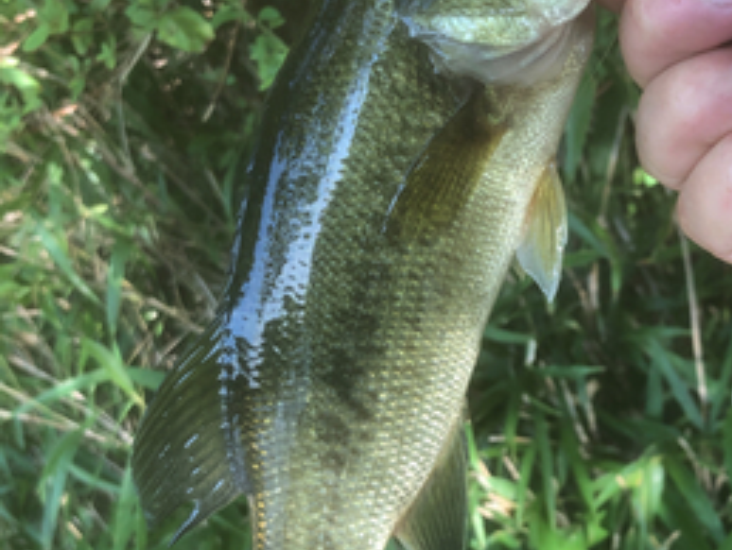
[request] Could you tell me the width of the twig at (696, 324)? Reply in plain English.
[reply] A grasp on the twig at (696, 324) requires a jaw opening of about 0.3 cm.
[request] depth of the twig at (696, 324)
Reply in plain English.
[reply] From the look of it, the twig at (696, 324) is 35.9 cm from the camera.
